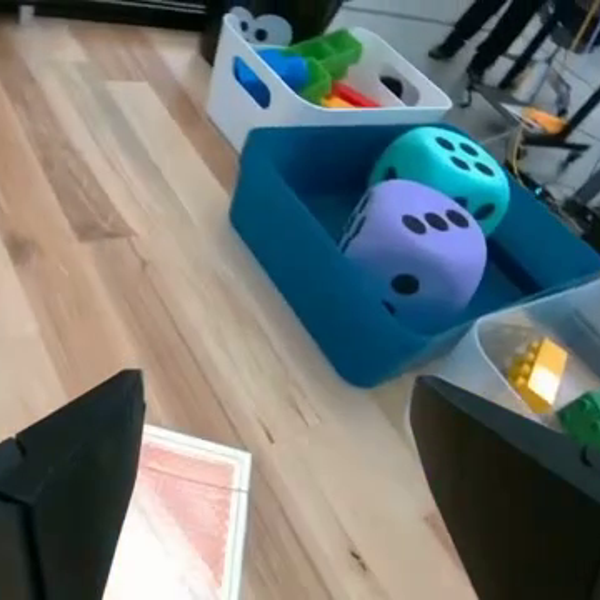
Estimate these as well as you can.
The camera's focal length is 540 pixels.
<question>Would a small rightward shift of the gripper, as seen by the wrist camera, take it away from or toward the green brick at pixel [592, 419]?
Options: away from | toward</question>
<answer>toward</answer>
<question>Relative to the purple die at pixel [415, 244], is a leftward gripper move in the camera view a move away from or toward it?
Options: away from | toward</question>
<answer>away from</answer>
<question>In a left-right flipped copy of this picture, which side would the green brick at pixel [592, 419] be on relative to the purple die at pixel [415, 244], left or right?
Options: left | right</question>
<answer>left</answer>
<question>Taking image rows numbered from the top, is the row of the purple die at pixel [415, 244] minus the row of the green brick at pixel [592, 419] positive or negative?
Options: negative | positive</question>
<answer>negative</answer>
